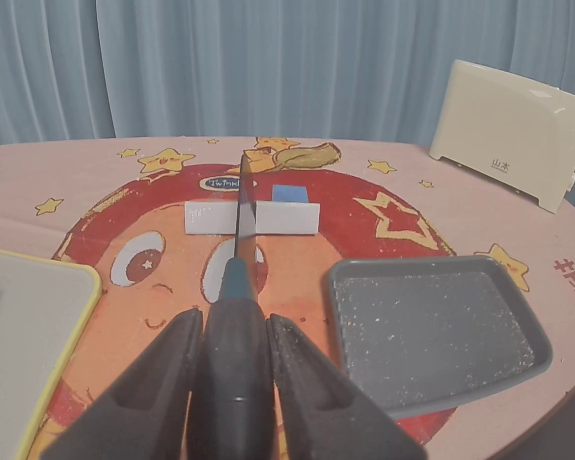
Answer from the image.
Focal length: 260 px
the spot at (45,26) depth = 19.1 inches
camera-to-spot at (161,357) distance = 2.5 inches
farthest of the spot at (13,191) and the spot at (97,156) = the spot at (97,156)
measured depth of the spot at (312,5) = 25.0 inches
